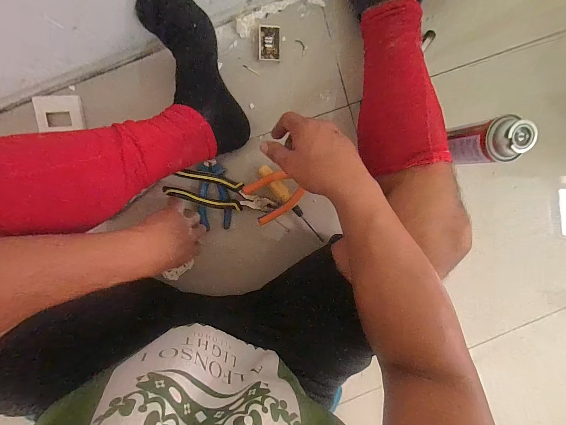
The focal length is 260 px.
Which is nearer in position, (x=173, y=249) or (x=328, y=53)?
(x=173, y=249)

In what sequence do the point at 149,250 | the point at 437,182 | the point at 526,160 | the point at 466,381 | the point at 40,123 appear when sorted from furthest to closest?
the point at 526,160 > the point at 40,123 > the point at 437,182 > the point at 149,250 > the point at 466,381

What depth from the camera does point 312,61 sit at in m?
0.47

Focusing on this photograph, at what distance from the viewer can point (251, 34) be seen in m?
0.45

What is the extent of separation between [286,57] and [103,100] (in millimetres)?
324

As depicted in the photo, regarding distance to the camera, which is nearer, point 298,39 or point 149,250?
point 149,250

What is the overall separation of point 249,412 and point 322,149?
27.0 cm

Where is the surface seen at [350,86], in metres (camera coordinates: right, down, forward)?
(0.127, -0.236, 0.487)

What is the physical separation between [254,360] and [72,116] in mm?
482

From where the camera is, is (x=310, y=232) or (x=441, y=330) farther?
(x=310, y=232)

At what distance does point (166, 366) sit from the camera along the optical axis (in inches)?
9.61

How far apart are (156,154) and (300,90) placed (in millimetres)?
286

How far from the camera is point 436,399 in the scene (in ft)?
0.79

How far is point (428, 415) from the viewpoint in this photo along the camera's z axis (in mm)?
238

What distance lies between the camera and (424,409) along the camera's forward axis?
0.24 metres

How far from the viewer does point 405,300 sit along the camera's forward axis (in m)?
0.27

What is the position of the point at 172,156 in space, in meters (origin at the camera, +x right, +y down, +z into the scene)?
(-0.154, -0.078, 0.360)

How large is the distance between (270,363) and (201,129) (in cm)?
33.1

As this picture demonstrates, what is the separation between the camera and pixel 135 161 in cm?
32.0

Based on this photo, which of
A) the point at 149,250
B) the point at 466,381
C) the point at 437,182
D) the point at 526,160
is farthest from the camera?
the point at 526,160

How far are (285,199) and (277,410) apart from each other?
31.5 cm

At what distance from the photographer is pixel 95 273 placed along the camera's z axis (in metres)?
0.25

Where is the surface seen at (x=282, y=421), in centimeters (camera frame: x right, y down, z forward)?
(-0.1, 19.0, 23.6)
